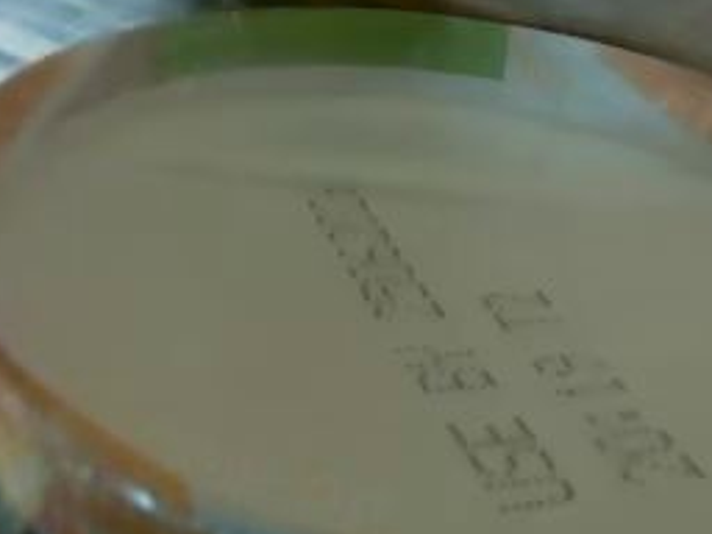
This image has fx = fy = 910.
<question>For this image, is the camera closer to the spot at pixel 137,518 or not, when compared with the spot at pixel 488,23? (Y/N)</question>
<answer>Y</answer>
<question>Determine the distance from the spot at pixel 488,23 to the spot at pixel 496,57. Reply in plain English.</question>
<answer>Estimated: 0.4 centimetres.</answer>
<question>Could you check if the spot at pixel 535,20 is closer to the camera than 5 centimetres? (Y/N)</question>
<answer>N</answer>
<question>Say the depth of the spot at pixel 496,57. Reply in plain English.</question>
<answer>It's 8.9 centimetres away.</answer>
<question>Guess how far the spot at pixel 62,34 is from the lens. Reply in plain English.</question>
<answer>Looks like 9.3 centimetres.</answer>
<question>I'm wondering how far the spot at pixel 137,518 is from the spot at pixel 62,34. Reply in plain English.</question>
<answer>Approximately 6.1 centimetres.</answer>
